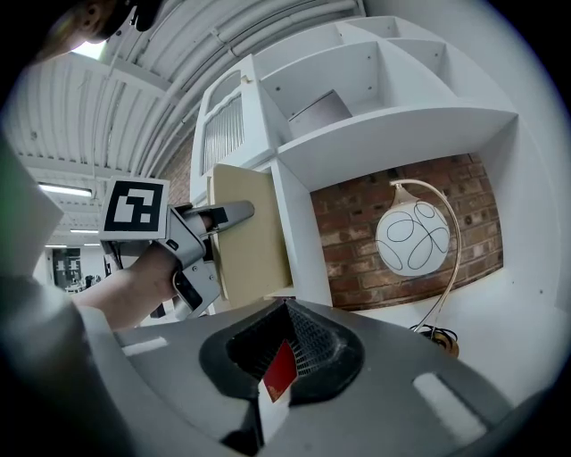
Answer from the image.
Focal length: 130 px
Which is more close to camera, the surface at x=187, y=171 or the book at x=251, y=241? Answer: book at x=251, y=241
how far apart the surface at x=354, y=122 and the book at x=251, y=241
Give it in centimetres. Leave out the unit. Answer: 26.3
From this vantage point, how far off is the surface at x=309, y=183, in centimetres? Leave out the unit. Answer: 39.4
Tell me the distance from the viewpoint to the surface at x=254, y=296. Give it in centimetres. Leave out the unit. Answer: 17.8
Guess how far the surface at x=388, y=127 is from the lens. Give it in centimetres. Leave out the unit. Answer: 18.2
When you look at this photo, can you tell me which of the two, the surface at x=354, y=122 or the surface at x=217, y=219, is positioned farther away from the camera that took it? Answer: surface at x=354, y=122
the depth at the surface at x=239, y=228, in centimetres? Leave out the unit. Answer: 19.4
